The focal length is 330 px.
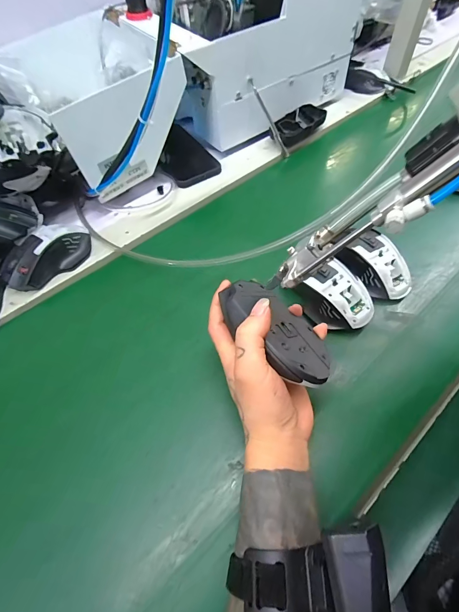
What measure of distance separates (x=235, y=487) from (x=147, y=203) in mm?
401

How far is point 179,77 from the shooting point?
16.84 inches

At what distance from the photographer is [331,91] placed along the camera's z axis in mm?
605

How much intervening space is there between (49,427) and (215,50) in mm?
481

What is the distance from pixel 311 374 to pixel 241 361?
5.5 centimetres

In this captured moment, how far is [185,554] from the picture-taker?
0.871 feet

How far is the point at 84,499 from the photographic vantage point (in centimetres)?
29.6

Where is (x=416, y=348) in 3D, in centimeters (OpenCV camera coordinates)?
(21.9, 5.0, 36.4)

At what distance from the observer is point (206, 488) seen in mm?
292

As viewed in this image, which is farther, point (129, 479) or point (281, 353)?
point (129, 479)

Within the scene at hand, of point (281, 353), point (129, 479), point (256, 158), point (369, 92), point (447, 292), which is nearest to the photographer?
point (281, 353)

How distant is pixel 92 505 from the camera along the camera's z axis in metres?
0.29

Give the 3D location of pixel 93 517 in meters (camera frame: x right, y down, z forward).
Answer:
(-0.118, 0.187, 0.289)

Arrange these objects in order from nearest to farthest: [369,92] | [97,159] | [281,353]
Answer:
[281,353] < [97,159] < [369,92]

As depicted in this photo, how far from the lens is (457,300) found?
0.39 metres

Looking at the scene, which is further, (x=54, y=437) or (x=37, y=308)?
(x=37, y=308)

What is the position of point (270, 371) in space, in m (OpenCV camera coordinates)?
(0.031, 0.048, 0.236)

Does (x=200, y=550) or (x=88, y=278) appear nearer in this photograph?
(x=200, y=550)

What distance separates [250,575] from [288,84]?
2.056 ft

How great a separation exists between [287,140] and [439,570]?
0.60 meters

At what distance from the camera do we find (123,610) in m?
0.25

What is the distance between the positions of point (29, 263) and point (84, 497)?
0.27 m

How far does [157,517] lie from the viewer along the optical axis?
0.28m
